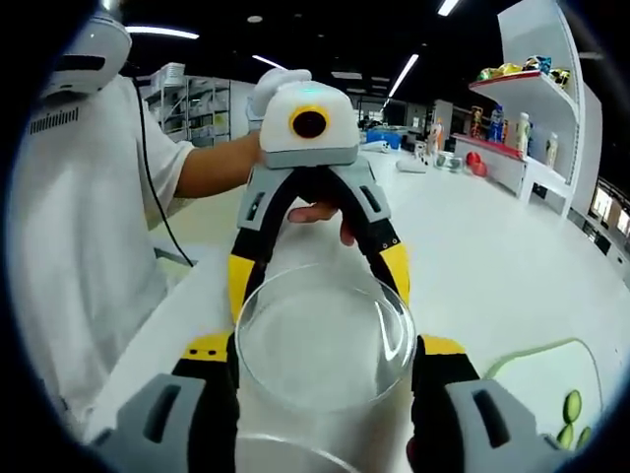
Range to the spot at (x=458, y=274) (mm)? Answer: 183
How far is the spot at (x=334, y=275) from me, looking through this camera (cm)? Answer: 15.5
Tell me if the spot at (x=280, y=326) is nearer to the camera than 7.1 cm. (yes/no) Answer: No.
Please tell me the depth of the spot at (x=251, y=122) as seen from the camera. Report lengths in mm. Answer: 5483
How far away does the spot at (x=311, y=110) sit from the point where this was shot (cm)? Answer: 11.9
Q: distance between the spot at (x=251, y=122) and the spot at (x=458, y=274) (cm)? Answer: 691.2
